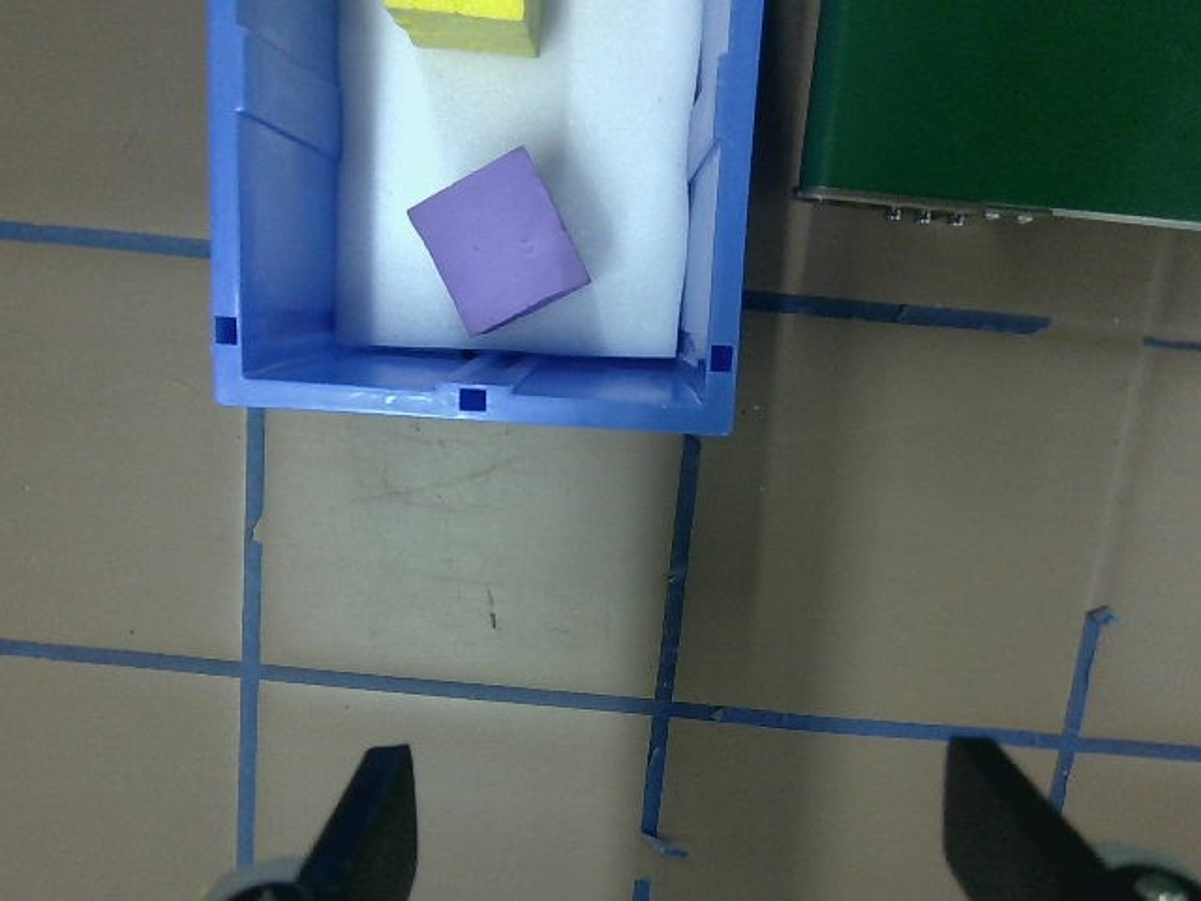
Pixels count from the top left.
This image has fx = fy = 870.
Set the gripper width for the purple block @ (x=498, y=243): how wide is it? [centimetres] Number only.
5.7
